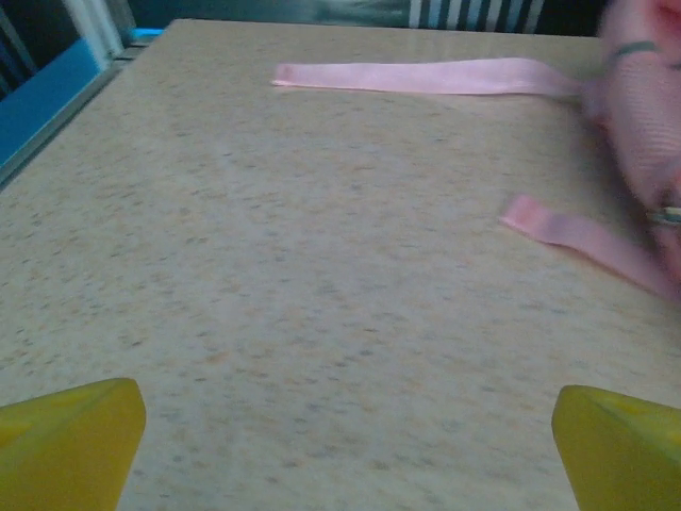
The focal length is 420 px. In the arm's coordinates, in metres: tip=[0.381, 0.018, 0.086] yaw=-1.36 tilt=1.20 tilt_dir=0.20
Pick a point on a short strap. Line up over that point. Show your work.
Short strap: at (585, 235)
Where the gripper would land: (345, 487)
Gap right in the picture ≈ 0.131 m
Gap up in the picture ≈ 0.122 m
Picture right, in the arm's axes = (cos(yaw), sin(yaw)) = (cos(-1.36), sin(-1.36)) = (0.209, -0.978)
Picture up, in the arm's axes = (-sin(yaw), cos(yaw)) = (0.978, 0.209)
Move = gap right * picture right + gap up * picture up = 0.131 * (0.209, -0.978) + 0.122 * (0.978, 0.209) = (0.147, -0.103) m
Goal = tip + move = (0.381, 0.018) + (0.147, -0.103) = (0.528, -0.085) m
Length of the move = sqrt(0.147^2 + (-0.103)^2) = 0.179 m
Already lined up (within 0.02 m)? 0.179 >= 0.02, so no
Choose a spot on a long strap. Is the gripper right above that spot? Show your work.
Long strap: at (426, 76)
Where the gripper would land: (345, 487)
Gap right in the picture ≈ 0.064 m
Gap up in the picture ≈ 0.291 m
Picture right, in the arm's axes = (cos(yaw), sin(yaw)) = (cos(-1.36), sin(-1.36)) = (0.209, -0.978)
Picture up, in the arm's axes = (-sin(yaw), cos(yaw)) = (0.978, 0.209)
Move = gap right * picture right + gap up * picture up = 0.064 * (0.209, -0.978) + 0.291 * (0.978, 0.209) = (0.298, -0.002) m
Goal = tip + move = (0.381, 0.018) + (0.298, -0.002) = (0.679, 0.016) m
Length of the move = sqrt(0.298^2 + (-0.002)^2) = 0.298 m
Lined up (within 0.02 m)? 0.298 >= 0.02, so no
